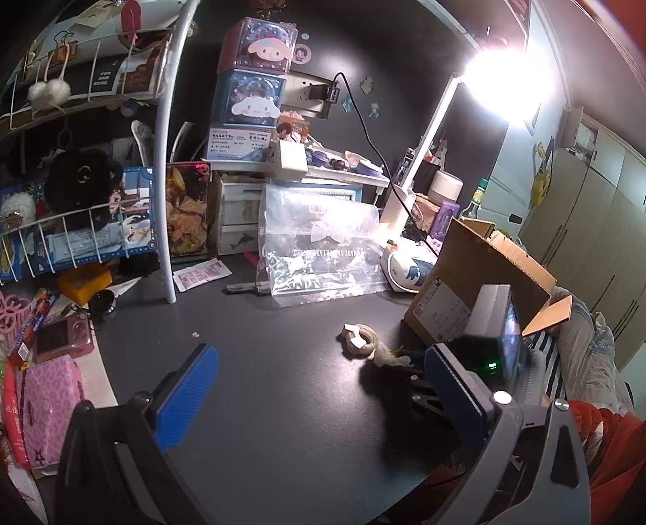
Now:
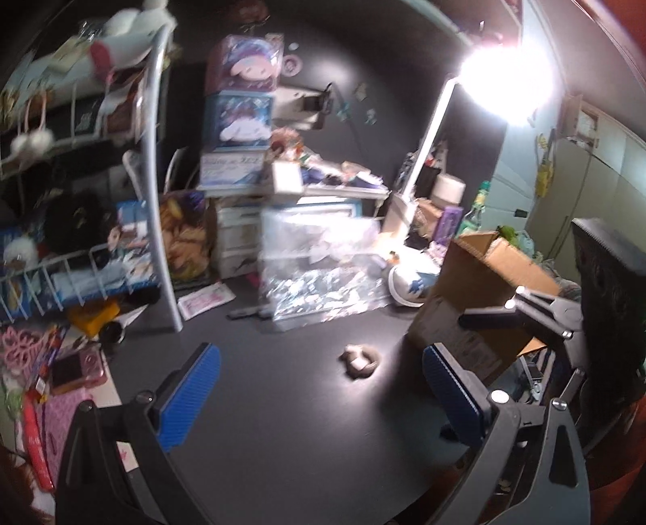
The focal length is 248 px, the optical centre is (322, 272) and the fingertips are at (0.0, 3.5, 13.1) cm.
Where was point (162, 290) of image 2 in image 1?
[159, 258]
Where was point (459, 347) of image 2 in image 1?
[456, 332]
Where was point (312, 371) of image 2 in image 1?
[310, 349]
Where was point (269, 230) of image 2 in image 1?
[271, 206]
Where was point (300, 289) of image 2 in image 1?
[300, 267]
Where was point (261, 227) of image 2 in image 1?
[263, 203]
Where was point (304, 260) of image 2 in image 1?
[304, 238]
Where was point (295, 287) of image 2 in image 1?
[295, 264]
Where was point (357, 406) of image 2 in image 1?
[355, 386]
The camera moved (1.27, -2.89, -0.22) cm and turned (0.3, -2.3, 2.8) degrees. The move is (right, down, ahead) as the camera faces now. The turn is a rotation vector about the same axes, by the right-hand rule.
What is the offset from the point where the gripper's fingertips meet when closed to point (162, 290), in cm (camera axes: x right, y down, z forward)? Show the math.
In image 1: (159, 258)
Lens distortion: too large to triangulate
Estimated depth: about 24.8 cm
Right of the camera: about -18.8 cm
Down from the camera: about 2.1 cm
From the fingertips = (right, down, depth) - fingertips = (-18.8, 2.1, 24.8) - (0.0, 3.5, 13.1) = (-18.8, -1.4, 11.7) cm
Between the fingers? no
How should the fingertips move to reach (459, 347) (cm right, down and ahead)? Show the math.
In image 1: (456, 332)
Lens distortion: too large to triangulate
Estimated depth: about 27.7 cm
Right of the camera: about 17.9 cm
Down from the camera: about 9.8 cm
From the fingertips = (right, down, depth) - fingertips = (17.9, 9.8, 27.7) - (0.0, 3.5, 13.1) = (17.9, 6.3, 14.6) cm
Between the fingers? no
